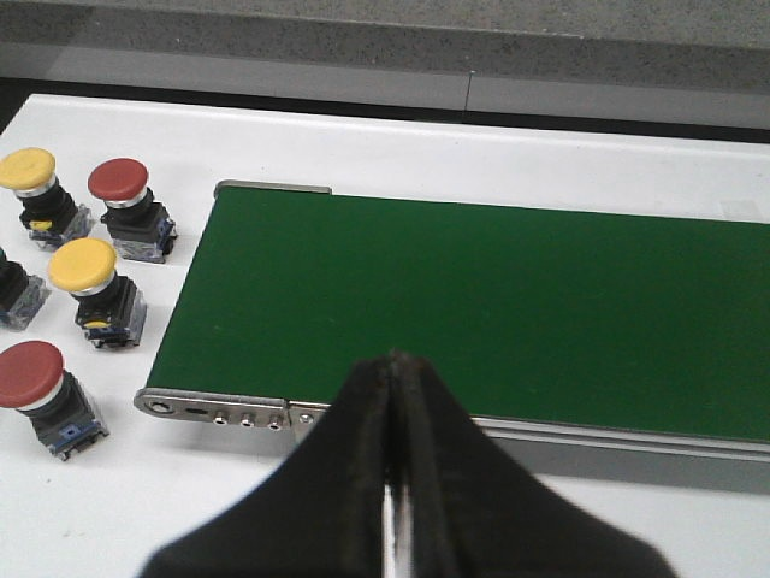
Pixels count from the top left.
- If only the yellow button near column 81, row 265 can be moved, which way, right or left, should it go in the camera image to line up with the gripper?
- right
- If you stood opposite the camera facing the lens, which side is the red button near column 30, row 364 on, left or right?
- right
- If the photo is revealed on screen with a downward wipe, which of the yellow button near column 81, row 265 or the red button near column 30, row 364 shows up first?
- the yellow button
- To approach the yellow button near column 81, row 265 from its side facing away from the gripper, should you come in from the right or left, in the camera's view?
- left
